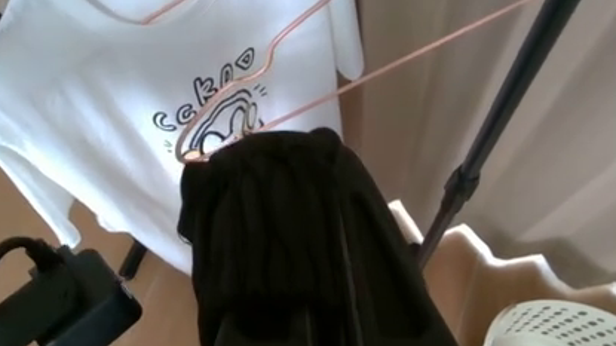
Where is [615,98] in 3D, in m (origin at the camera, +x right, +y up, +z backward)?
(0.430, 0.103, -0.708)

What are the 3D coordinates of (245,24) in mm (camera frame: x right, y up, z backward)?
(-76, 178, -594)

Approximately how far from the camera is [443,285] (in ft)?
4.315

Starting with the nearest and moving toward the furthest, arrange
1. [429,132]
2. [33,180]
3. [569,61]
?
[33,180] → [569,61] → [429,132]

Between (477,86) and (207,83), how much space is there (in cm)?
40.1

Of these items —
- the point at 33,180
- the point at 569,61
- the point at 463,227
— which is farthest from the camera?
the point at 463,227

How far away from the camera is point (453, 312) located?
1.272 meters

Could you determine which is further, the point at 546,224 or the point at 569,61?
the point at 546,224

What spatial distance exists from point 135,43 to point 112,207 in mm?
224

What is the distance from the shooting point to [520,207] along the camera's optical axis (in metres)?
1.068

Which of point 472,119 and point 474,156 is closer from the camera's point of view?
point 474,156

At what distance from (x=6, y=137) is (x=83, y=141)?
0.272 ft

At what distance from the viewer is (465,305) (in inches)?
50.77

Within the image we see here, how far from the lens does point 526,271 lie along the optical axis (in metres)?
1.318

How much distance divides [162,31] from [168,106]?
0.107 metres

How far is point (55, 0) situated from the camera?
41.1 cm

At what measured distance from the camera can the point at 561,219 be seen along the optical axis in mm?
1024

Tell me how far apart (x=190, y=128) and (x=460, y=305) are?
3.126 feet

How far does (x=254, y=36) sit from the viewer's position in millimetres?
625

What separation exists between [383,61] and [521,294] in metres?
0.843

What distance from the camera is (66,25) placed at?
43.1 centimetres

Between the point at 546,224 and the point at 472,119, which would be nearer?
the point at 472,119

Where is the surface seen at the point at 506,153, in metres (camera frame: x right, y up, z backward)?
(0.375, 0.034, -0.939)
